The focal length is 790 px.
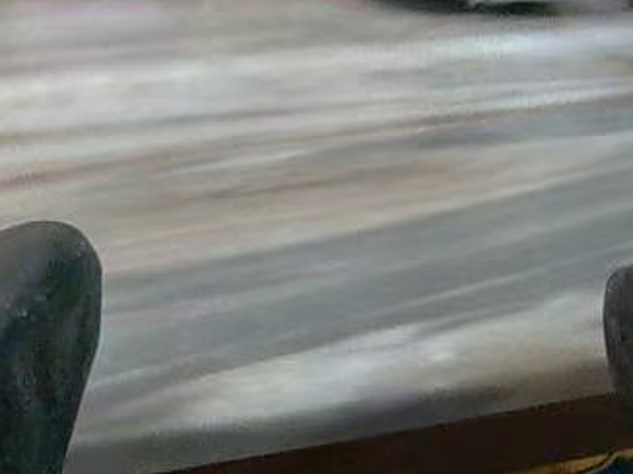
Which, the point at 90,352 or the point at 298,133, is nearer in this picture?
the point at 90,352

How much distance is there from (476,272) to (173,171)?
13.0 centimetres

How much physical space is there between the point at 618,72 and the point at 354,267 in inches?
11.91

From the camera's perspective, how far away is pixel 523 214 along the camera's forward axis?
31.5 centimetres

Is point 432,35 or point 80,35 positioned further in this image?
point 432,35

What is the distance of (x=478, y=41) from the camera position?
53.1 cm

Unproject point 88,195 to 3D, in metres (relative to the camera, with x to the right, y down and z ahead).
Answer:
(-0.088, -0.016, 0.300)

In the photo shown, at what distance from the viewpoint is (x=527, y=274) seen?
0.28 m

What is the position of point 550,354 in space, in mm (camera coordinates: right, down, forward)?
(70, 35, 239)

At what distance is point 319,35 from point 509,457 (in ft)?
1.13

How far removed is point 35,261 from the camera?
0.09 metres

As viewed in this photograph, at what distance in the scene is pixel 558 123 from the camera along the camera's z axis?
0.41m

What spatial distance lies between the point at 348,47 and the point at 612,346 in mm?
416

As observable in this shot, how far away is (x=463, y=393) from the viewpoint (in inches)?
8.83

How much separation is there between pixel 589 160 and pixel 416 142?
81 mm

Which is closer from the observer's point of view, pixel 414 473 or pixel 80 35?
pixel 414 473

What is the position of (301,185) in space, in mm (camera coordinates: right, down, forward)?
(-6, -21, 321)

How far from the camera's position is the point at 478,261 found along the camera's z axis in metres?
0.28

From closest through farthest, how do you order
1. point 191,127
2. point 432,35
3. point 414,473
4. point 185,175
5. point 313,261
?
point 414,473, point 313,261, point 185,175, point 191,127, point 432,35

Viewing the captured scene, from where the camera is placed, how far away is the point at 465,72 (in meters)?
0.47

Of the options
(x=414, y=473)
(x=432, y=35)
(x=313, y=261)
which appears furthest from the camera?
(x=432, y=35)

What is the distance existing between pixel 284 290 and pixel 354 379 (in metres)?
0.05

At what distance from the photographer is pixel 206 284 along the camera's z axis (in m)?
0.25
